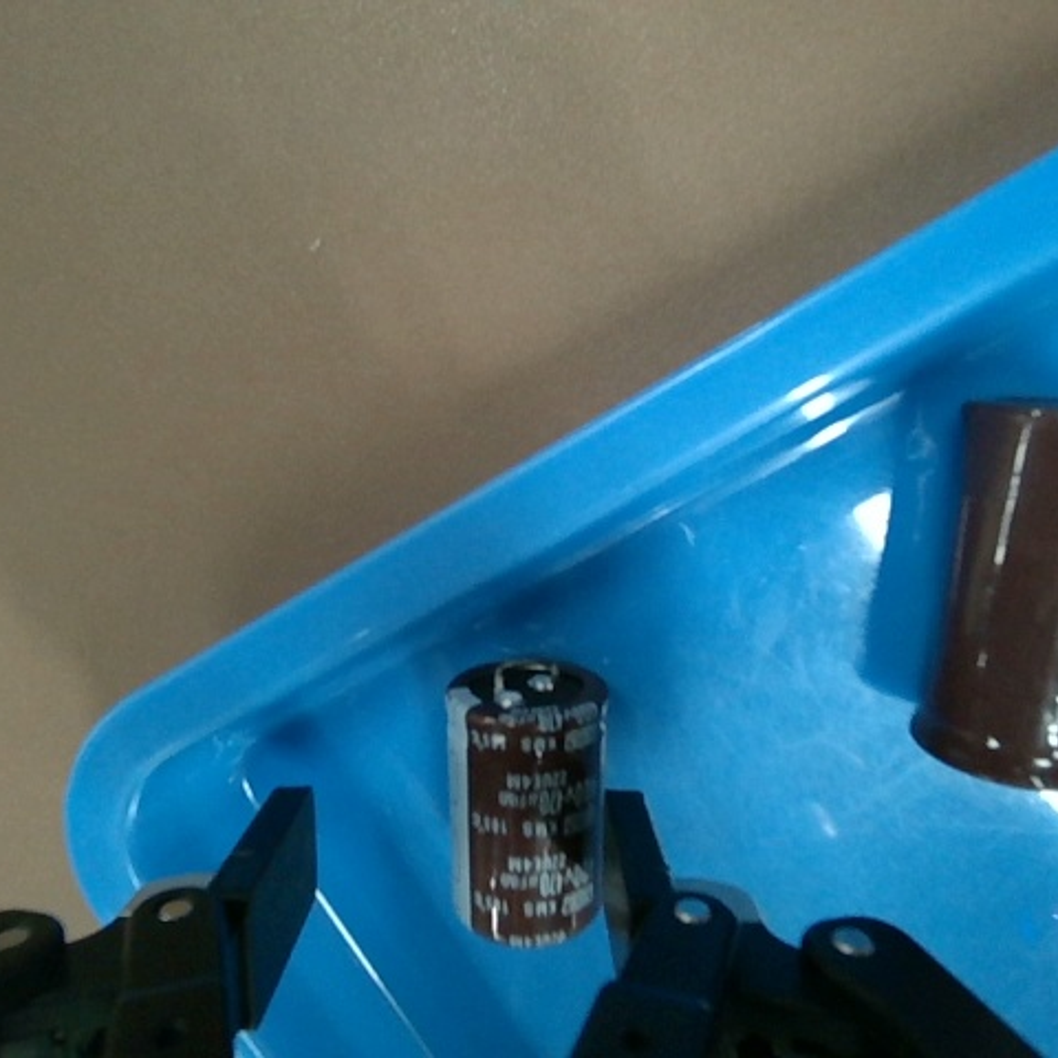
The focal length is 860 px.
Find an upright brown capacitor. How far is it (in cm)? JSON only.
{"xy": [534, 805], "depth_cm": 14.8}
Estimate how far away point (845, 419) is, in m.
0.153
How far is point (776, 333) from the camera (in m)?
0.121
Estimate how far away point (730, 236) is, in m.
0.151
